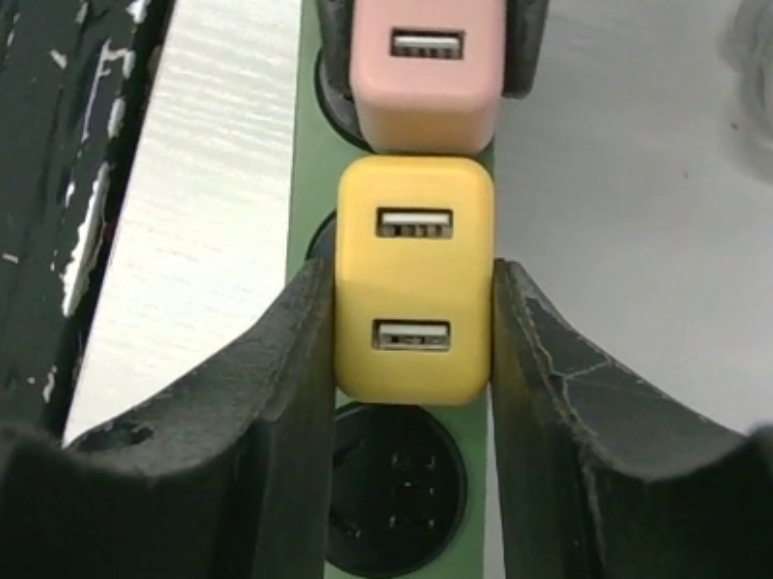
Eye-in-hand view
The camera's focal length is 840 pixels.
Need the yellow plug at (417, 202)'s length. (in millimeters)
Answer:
39 millimeters
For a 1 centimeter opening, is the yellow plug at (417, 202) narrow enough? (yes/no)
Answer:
no
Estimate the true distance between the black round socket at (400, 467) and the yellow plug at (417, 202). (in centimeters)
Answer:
7.7 centimeters
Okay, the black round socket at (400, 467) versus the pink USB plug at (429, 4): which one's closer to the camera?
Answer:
the pink USB plug
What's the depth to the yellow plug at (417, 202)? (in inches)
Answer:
5.2 inches
